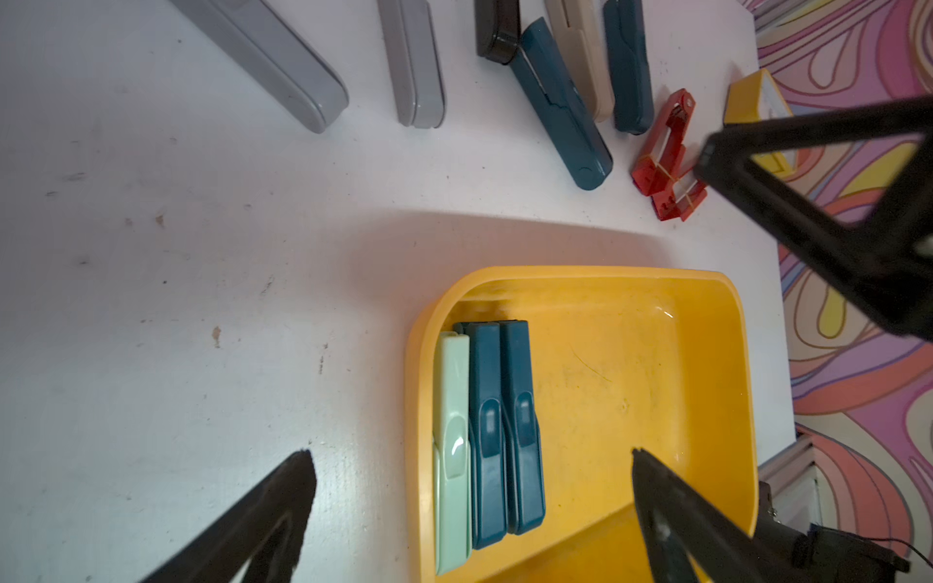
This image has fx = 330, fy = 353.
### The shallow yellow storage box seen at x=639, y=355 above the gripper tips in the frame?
Yes.

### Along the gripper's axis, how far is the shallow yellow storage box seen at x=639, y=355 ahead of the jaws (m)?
0.216 meters.

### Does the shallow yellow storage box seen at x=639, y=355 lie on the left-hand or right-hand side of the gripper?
Right.

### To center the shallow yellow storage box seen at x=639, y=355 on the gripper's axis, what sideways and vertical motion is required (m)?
Right by 0.183 meters, down by 0.130 meters.

